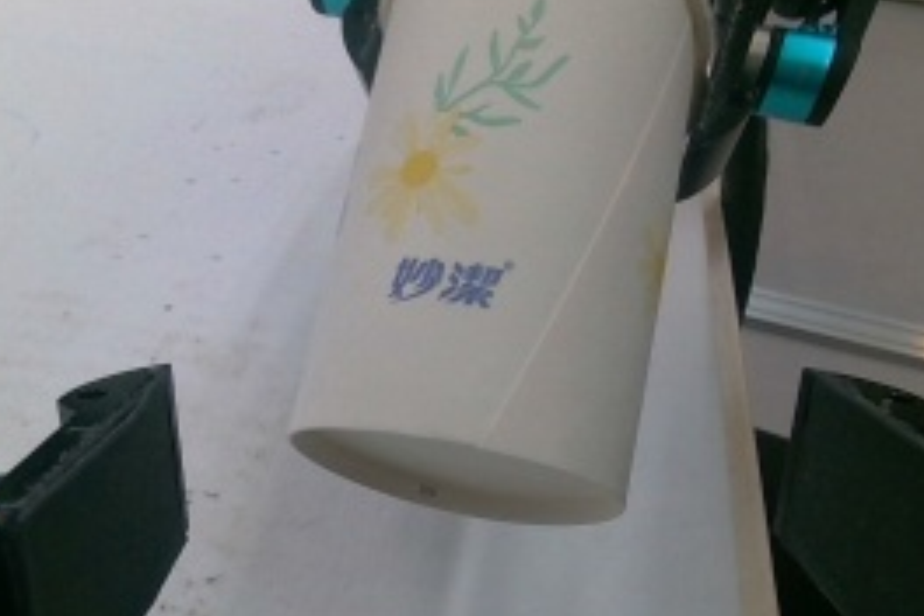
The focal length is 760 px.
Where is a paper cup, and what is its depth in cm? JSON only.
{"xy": [470, 390], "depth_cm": 9.8}
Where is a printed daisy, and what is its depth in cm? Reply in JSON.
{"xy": [414, 187], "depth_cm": 10.6}
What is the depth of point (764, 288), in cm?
114.3
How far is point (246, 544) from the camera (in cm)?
21.3
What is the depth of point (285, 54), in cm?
41.7
